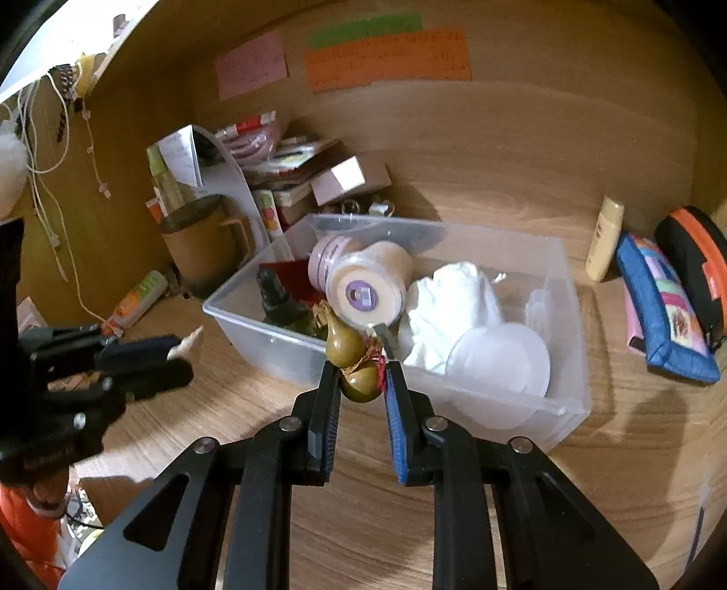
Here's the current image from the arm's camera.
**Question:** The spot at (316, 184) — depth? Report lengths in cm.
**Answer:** Somewhere near 31.3 cm.

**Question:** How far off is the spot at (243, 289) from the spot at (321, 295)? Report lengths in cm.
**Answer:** Just about 7.6 cm.

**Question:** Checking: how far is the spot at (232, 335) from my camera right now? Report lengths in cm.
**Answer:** Depth: 20.7 cm.

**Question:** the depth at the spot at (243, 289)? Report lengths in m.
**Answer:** That's 0.227 m.

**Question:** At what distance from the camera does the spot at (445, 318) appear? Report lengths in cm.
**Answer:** It's about 19.1 cm away.

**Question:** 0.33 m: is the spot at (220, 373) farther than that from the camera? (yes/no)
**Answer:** no

